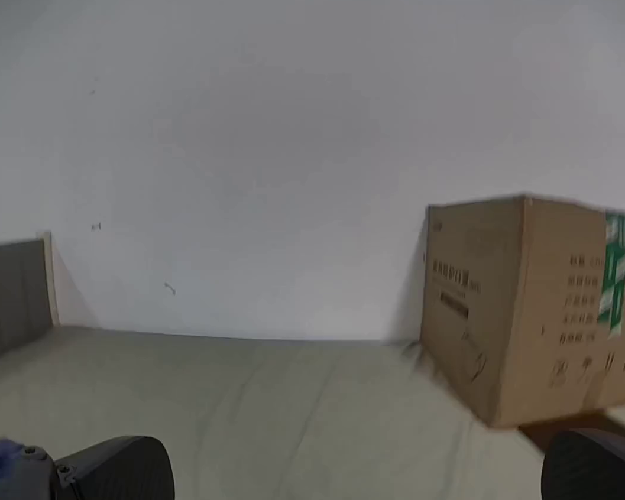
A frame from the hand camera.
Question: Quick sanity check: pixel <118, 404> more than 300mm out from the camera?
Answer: yep

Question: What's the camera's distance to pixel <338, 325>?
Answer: 1166mm

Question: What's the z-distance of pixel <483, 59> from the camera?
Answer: 1066mm

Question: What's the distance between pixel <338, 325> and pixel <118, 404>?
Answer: 759mm

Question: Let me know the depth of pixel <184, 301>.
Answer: 1171mm

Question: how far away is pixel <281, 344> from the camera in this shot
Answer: 1110mm

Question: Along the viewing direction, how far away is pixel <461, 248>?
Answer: 814mm

